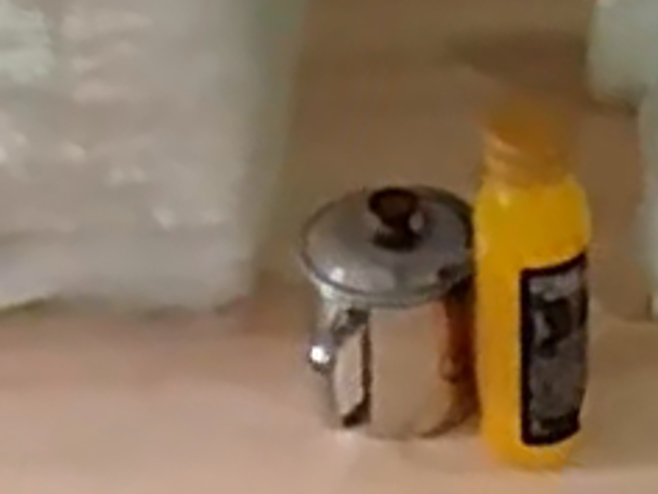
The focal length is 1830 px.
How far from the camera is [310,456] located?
0.864m

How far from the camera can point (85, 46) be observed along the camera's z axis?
0.863m

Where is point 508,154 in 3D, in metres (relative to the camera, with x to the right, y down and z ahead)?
(0.076, -0.039, 0.776)

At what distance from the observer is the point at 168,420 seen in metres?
0.882

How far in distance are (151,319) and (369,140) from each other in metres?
0.205

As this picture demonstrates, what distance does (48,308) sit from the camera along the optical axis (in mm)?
955

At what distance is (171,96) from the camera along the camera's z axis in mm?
876

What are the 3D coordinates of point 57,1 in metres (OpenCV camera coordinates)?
(-0.121, -0.110, 0.846)

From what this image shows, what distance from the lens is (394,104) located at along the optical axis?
3.659ft

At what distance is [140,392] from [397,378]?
0.129 meters

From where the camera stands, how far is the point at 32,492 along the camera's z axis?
2.807 feet

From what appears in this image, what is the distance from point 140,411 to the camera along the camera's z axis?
88.8 centimetres

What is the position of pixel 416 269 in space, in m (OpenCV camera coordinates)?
(0.041, 0.010, 0.862)

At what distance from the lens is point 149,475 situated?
854 millimetres
